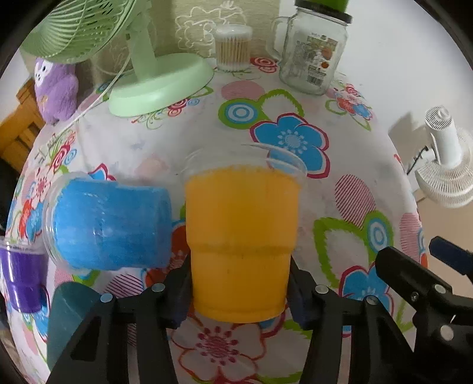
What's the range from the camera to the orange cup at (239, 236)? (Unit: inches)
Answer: Roughly 3.0 in from the viewpoint.
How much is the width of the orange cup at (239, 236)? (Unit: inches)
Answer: I'd estimate 2.1 in.
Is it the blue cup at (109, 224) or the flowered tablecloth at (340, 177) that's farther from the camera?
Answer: The flowered tablecloth is the farther one.
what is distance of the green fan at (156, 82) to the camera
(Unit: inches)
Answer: About 7.4 in.
